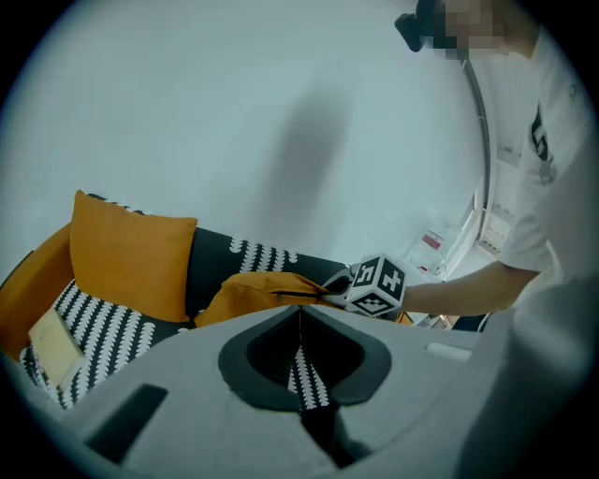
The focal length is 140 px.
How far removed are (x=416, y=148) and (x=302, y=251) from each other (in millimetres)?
903

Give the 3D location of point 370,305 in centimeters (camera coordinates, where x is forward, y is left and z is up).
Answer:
(20.3, -11.5, -11.2)

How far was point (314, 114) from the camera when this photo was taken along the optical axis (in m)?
0.419

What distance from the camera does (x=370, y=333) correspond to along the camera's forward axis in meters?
0.063

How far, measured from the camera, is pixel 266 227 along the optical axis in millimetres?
600

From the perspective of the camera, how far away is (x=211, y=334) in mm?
61

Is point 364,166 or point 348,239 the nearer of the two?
point 364,166

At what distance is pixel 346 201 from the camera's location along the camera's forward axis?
653 mm

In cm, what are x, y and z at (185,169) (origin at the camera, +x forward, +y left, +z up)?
(38.8, 39.8, 23.6)

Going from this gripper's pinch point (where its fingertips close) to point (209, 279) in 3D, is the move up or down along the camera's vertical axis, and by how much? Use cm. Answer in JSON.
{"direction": "down", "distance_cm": 12.4}

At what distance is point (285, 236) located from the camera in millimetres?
650

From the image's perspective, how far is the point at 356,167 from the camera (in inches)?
22.65

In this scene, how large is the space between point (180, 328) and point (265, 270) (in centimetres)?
42.0

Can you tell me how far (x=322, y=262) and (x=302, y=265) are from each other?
5.38 inches

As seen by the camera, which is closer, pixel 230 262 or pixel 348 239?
pixel 230 262

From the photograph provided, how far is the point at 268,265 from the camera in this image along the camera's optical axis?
611 millimetres

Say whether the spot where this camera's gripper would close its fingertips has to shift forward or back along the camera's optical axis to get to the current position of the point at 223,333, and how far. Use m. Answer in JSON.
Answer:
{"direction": "back", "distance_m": 0.046}

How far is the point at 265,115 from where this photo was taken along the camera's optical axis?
15.03 inches

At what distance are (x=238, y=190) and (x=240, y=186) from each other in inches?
0.63

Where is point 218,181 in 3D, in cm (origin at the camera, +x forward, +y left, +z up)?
(45.0, 29.1, 19.8)

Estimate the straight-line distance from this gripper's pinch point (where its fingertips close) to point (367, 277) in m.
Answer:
0.142

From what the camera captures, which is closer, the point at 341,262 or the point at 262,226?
the point at 262,226

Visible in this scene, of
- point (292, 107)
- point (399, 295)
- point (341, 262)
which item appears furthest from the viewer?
point (341, 262)

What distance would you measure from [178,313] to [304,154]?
2.450 ft

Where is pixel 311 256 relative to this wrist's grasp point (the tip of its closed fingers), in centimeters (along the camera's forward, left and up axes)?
(64.3, -5.5, -5.4)

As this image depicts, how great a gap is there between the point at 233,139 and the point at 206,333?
53.4cm

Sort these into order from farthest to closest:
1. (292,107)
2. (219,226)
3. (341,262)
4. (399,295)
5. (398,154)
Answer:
(341,262), (398,154), (219,226), (292,107), (399,295)
